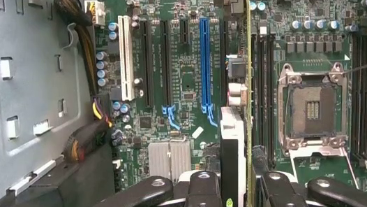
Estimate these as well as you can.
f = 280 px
* **the processor socket at pixel (x=312, y=104) grip opening:** 3.0 in
* **the processor socket at pixel (x=312, y=104) ↔ the gpu at pixel (x=234, y=153) distance:** 8.0 in
